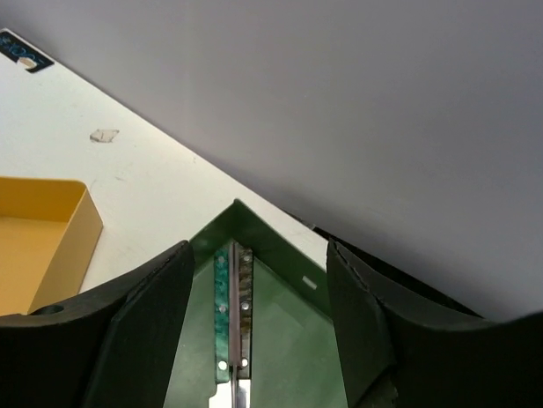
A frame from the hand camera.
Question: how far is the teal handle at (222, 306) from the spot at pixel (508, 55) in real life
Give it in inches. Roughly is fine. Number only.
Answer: 11

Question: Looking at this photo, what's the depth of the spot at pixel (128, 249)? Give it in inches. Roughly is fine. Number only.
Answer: 13

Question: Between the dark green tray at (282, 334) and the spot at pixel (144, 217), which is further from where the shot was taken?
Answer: spot at pixel (144, 217)

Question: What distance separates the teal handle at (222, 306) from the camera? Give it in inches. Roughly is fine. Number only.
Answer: 12

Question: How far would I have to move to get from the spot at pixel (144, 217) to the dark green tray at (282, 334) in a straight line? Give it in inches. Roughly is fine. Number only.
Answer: 7

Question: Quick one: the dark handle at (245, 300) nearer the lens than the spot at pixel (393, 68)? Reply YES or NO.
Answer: NO.

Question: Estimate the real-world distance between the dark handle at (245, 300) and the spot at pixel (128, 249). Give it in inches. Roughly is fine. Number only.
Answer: 5

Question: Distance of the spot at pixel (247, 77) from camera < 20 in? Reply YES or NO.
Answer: YES.

